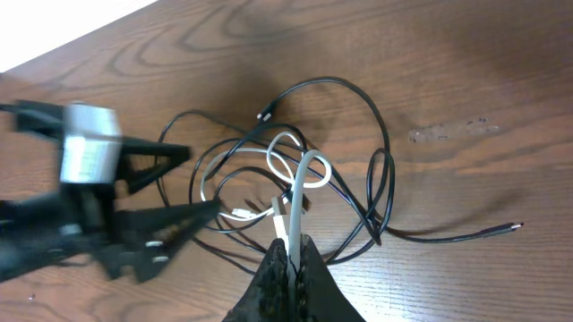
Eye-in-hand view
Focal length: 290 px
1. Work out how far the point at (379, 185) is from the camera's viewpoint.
12.8 inches
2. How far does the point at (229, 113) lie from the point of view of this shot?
17.0 inches
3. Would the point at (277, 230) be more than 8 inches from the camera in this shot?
yep
